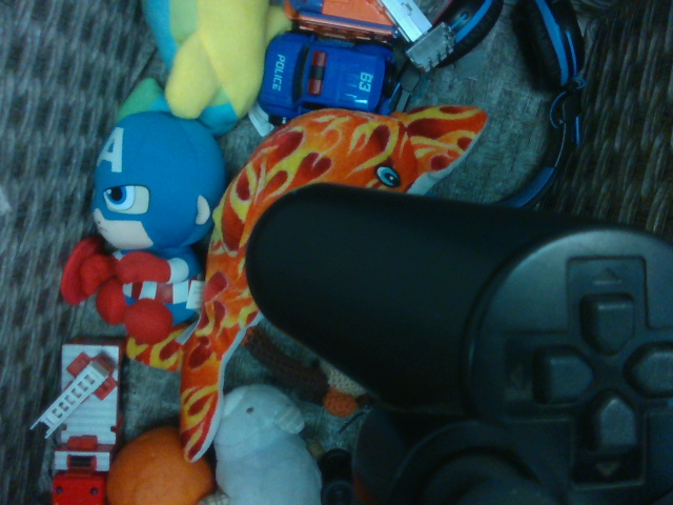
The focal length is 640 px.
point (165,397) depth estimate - 42.2 cm
